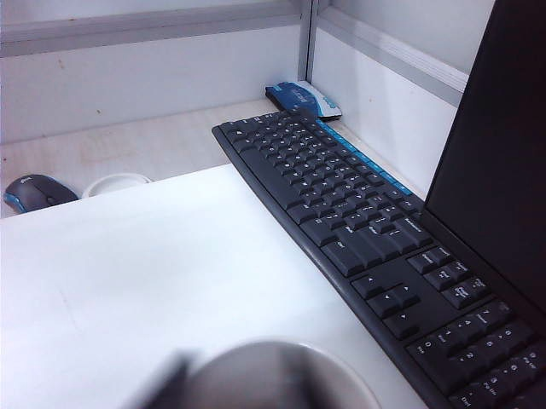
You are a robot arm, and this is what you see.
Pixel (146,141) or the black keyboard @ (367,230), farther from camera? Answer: The more distant is pixel (146,141).
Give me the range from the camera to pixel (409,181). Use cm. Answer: It's 54.6 centimetres away.
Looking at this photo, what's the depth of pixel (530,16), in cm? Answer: Roughly 17.4 centimetres.
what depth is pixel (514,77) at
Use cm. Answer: Close to 18.9 centimetres.
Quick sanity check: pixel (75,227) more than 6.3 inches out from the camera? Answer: Yep.
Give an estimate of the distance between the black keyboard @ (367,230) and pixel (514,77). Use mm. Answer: I get 191 millimetres.
